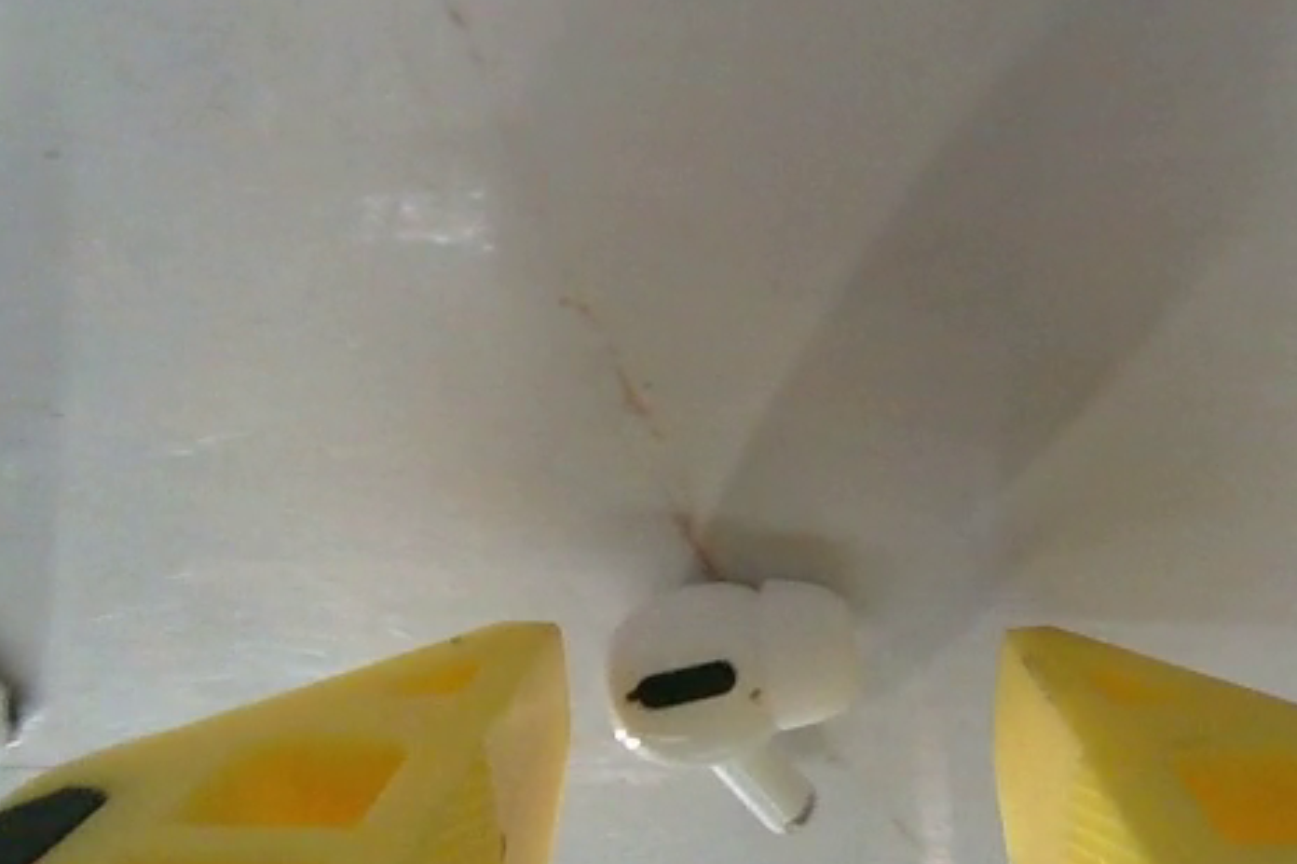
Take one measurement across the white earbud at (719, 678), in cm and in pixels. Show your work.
Actual span ≈ 1.9 cm
Endpoints: (613, 639), (825, 718)
Span in pixels = sqrt((825 - 613)^2 + (718 - 639)^2) = 226 px
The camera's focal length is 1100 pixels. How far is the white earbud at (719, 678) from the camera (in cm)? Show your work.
Depth = focal length * actual span / span in pixels = 1100 * 1.9 / 226 = 9.2 cm
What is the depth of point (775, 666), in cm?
9.0
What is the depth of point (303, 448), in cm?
10.1
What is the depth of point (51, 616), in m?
0.120
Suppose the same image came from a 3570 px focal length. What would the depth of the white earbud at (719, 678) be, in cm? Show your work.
Depth = focal length * actual span / span in pixels = 3570 * 1.9 / 226 = 30.0 cm
